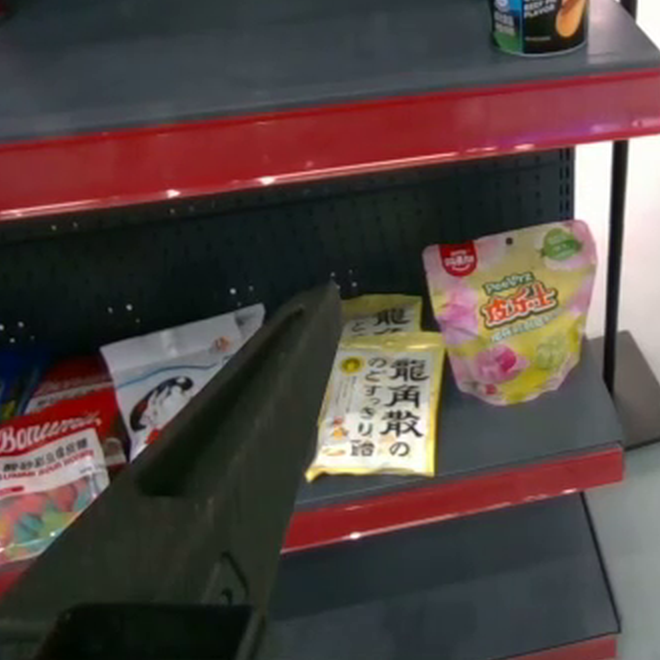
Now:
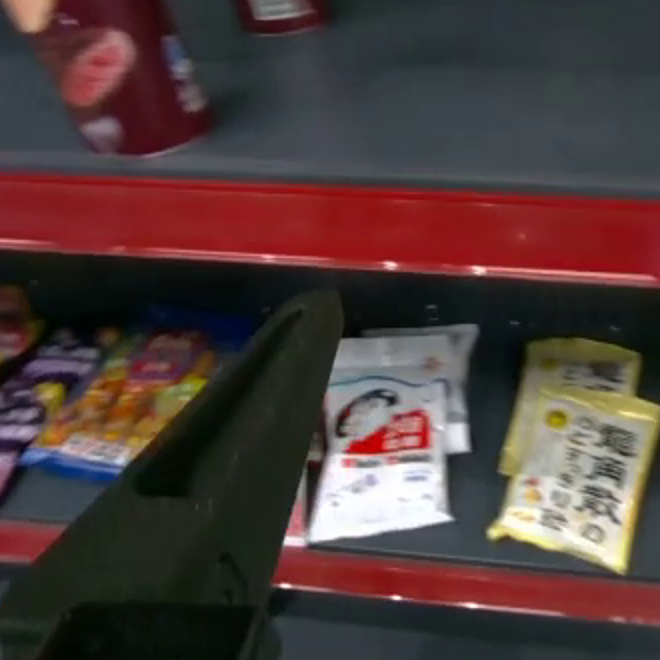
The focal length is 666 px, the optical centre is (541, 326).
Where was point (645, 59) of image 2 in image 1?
[316, 10]
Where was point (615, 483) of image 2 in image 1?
[412, 404]
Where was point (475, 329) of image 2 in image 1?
[260, 308]
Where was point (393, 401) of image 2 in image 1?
[187, 385]
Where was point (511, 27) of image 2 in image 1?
[195, 1]
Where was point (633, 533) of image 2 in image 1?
[434, 440]
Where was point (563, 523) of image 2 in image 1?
[371, 448]
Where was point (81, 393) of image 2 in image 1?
out of view
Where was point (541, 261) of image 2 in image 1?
[234, 172]
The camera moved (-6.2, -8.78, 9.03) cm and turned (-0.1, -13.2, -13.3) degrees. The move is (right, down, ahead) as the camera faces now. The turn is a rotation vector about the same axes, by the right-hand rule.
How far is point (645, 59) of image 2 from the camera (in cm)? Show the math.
Same point in image 1: (316, 10)
Lens distortion: small
Corrected for the turn = (316, 10) rotated by (0.1, 13.2, 13.3) degrees = (550, -4)
Disparity in x = 550 - 645 = -95 px
Pixels from centre = 550 - 541 = 9 px
Depth = (focal length * move right - pixels from centre * move ahead) / disparity = (666 * (-6.2) - 9 * 9.03) / (-95) = (-4129.2 - 81.27) / (-95) = -4210.47 / (-95) = 44.3 cm
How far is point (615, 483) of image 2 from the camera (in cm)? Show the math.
Same point in image 1: (412, 404)
Lens distortion: small
Corrected for the turn = (412, 404) rotated by (0.1, 13.2, 13.3) degrees = (552, 388)
Disparity in y = 388 - 483 = -95 px
Pixels from centre = 388 - 326 = 62 px
Depth = (focal length * move down - pixels from centre * move ahead) / disparity = (666 * (-8.78) - 62 * 9.03) / (-95) = (-5847.48 - 559.86) / (-95) = -6407.34 / (-95) = 67.4 cm
